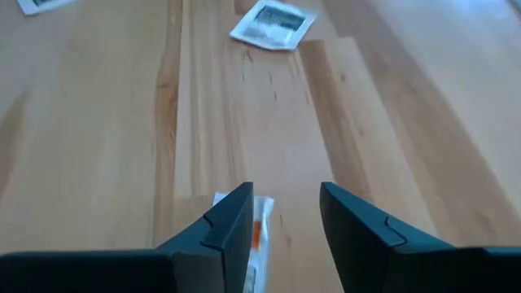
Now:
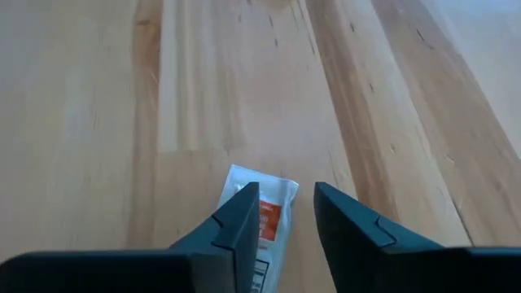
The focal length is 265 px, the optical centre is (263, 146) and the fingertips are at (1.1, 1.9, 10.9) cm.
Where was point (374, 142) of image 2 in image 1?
[365, 185]
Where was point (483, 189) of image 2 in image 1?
[471, 224]
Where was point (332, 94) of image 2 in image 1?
[324, 139]
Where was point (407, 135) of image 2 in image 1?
[395, 175]
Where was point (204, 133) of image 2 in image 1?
[214, 181]
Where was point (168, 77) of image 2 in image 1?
[183, 131]
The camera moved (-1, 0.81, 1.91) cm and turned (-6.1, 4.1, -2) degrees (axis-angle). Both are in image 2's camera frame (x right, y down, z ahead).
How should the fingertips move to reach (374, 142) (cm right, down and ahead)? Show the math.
In image 1: (365, 185)
Lens distortion: small
Without the rotation = (365, 185) rotated by (6.1, -4.1, 2) degrees = (342, 159)
Shift in x = 342 − 374 = -32 px
Pixels from centre = 342 − 263 = 79 px
Depth = (focal length × move right − pixels from centre × move ahead) / shift = (265 × (-1) − 79 × 1.91) / (-32) = (-265 − 150.89) / (-32) = -415.89 / (-32) = 13.0 cm
Right of the camera = (x − centre x) × depth / focal length = (374 − 263) × 13.0 / 265 = 5.4 cm
Down from the camera = (y − centre y) × depth / focal length = (142 − 146) × 13.0 / 265 = -0.2 cm
From the fingertips = (right, down, depth) − fingertips = (5.4, -0.2, 13.0) − (1.1, 1.9, 10.9) = (4.3, -2.1, 2.1) cm
Would the fingertips close on that exact spot? no
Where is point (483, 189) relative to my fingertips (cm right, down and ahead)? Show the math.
In image 1: (471, 224)
Lens distortion: small
Without the rotation = (471, 224) rotated by (6.1, -4.1, 2) degrees = (435, 197)
Shift in x = 435 − 483 = -48 px
Pixels from centre = 435 − 263 = 172 px
Depth = (focal length × move right − pixels from centre × move ahead) / shift = (265 × (-1) − 172 × 1.91) / (-48) = (-265 − 328.52) / (-48) = -593.52 / (-48) = 12.4 cm
Right of the camera = (x − centre x) × depth / focal length = (483 − 263) × 12.4 / 265 = 10.3 cm
Down from the camera = (y − centre y) × depth / focal length = (189 − 146) × 12.4 / 265 = 2.0 cm
From the fingertips = (right, down, depth) − fingertips = (10.3, 2.0, 12.4) − (1.1, 1.9, 10.9) = (9.2, 0.1, 1.5) cm
Would the fingertips close on that exact spot? no
